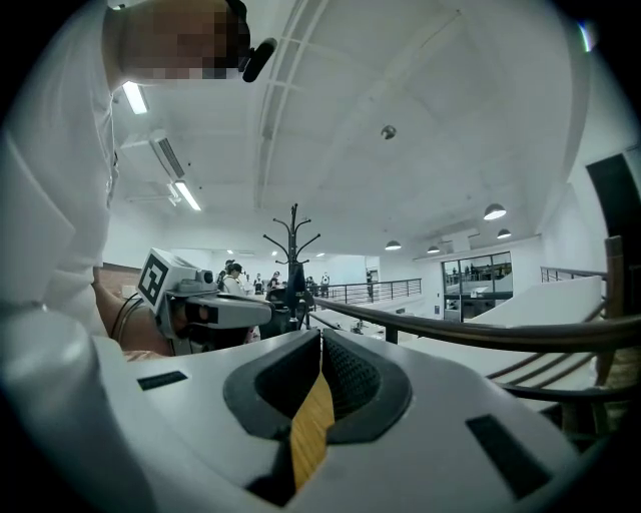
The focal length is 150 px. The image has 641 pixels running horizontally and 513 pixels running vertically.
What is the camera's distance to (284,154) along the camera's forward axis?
8.411 feet

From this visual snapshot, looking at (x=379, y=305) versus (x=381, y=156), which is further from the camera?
(x=379, y=305)

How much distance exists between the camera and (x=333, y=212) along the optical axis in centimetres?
487.7

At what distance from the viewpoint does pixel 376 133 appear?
6.979 feet

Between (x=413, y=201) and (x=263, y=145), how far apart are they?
13.655 ft

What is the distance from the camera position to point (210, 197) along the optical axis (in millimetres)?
3322

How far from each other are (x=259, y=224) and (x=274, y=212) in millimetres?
595

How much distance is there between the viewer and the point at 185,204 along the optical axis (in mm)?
3174

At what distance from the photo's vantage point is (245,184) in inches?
124.85

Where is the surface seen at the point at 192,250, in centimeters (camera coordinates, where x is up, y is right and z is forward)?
(13.0, -394.7, 378.1)

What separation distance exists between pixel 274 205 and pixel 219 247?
2.06 metres

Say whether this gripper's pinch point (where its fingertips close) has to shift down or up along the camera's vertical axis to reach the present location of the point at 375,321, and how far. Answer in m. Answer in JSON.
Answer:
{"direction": "down", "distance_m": 0.337}

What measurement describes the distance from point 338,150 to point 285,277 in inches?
159.18

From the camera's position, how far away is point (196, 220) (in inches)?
142.99

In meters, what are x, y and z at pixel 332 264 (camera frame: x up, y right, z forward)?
(-0.319, 0.344, 5.478)

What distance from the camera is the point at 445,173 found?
270.0cm

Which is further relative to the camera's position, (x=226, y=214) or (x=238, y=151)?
(x=226, y=214)

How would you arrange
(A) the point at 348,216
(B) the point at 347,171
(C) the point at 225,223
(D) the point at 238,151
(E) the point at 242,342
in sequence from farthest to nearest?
(A) the point at 348,216, (C) the point at 225,223, (B) the point at 347,171, (D) the point at 238,151, (E) the point at 242,342

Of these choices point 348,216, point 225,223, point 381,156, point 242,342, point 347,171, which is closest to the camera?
point 242,342

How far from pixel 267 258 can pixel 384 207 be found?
4.09 meters

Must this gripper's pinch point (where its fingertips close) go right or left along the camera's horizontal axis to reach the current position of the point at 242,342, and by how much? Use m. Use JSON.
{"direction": "left", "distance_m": 0.107}

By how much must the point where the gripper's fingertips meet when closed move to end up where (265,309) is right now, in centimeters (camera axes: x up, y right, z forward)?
(-1.2, -6.1, 6.5)

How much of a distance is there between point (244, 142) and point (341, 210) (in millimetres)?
3386

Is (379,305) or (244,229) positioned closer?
(244,229)

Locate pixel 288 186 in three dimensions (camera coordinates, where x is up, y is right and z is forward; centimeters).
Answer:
(172.0, -84.5, 357.0)

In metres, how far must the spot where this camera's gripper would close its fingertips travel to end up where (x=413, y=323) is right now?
0.70

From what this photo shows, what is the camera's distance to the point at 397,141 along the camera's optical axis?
2233mm
